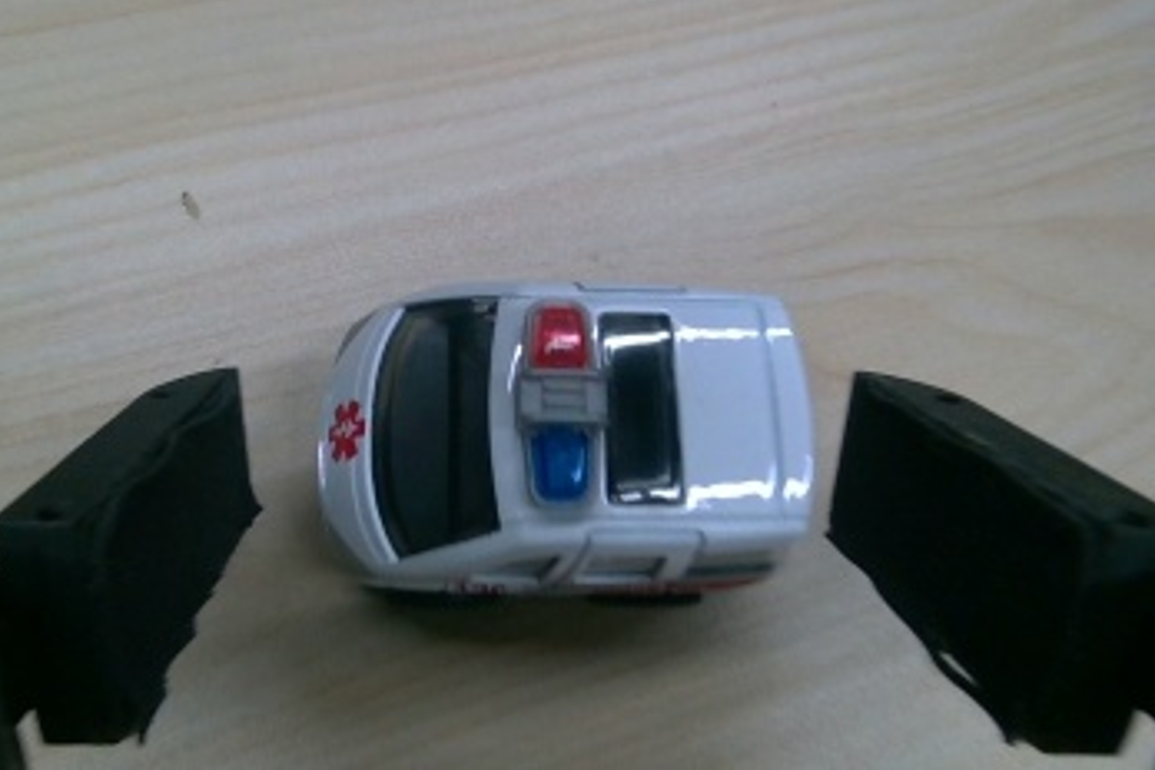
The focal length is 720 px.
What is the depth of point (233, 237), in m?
0.12
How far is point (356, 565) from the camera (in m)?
0.09
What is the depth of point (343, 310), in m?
0.12
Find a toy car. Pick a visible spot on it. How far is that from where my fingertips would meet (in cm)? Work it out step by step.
Where the fingertips would meet: at (539, 420), depth: about 11.4 cm
Toy car: at (562, 446), depth: about 7.4 cm
Forward = object depth - fingertip depth = 7.4 - 11.4 = -4.0 cm
Right of the fingertips: about -0.1 cm
Down from the fingertips: about 0.0 cm
Total distance = sqrt(forward^2 + right^2 + down^2) = sqrt((-4.0)^2 + (-0.1)^2 + 0.0^2) = 4.0 cm
